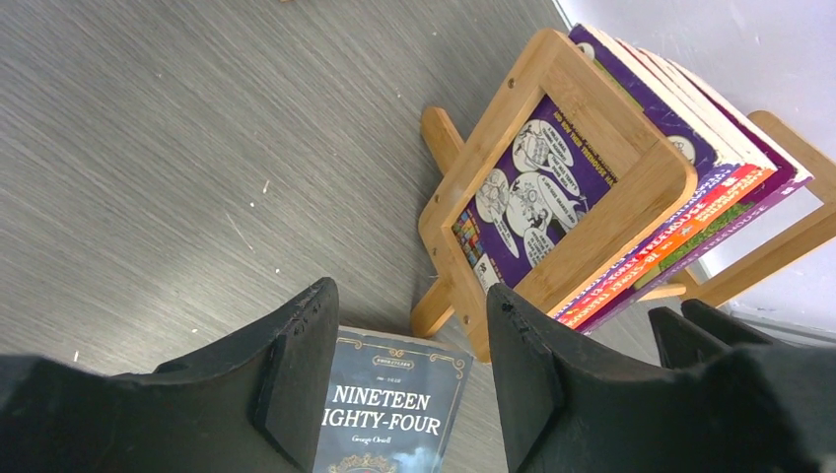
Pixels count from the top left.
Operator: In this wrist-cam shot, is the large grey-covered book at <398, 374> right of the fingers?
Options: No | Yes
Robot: No
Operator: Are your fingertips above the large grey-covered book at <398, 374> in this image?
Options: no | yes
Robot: yes
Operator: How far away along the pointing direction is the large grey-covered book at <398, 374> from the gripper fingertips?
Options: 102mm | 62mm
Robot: 62mm
